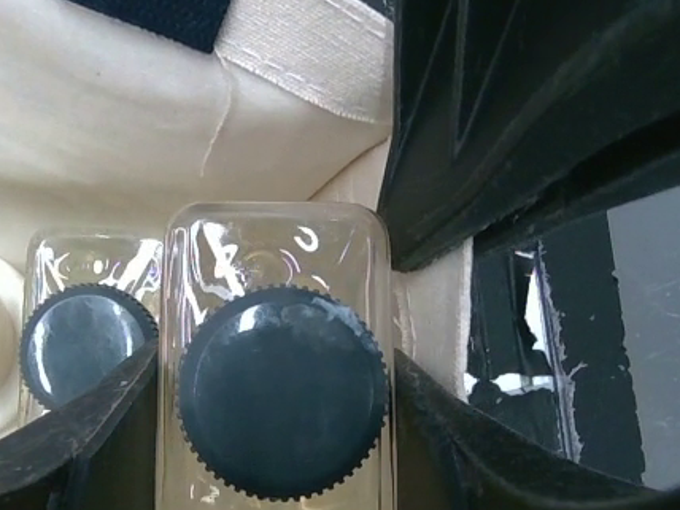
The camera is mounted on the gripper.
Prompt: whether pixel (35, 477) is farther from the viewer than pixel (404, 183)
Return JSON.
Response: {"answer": false}

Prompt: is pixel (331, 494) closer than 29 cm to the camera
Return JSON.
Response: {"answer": true}

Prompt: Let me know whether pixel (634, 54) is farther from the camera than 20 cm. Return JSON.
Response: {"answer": false}

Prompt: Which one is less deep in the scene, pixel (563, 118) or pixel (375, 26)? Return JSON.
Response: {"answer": "pixel (563, 118)"}

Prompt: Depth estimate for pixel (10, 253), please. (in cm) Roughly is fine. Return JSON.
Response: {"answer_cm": 25}

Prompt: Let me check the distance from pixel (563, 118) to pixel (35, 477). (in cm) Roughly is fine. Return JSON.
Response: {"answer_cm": 8}

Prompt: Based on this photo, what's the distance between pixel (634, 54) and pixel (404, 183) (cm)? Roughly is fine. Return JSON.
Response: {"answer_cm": 7}

